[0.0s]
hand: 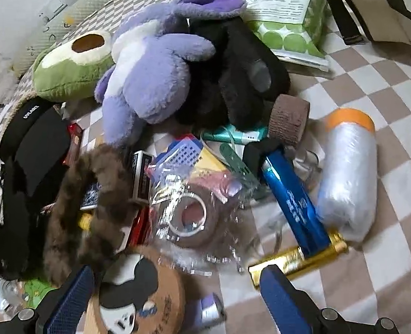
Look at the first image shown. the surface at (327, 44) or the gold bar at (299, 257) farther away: the surface at (327, 44)
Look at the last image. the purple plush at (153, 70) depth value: 21 cm
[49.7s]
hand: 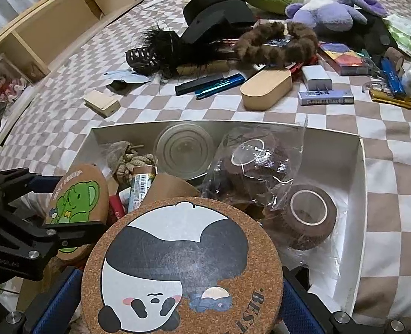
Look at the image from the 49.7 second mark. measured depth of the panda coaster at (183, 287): 9 cm
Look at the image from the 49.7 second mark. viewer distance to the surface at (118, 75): 44 cm
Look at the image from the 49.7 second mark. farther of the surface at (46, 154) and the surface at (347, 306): the surface at (46, 154)
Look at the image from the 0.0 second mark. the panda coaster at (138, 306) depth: 15 cm
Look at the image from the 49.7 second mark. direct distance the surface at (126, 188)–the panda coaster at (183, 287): 17 cm
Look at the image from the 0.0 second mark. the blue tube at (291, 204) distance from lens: 15 cm
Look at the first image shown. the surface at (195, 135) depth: 23 cm
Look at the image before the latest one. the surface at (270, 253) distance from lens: 16 cm
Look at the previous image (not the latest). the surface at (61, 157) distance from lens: 29 cm
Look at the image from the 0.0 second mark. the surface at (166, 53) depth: 21 cm
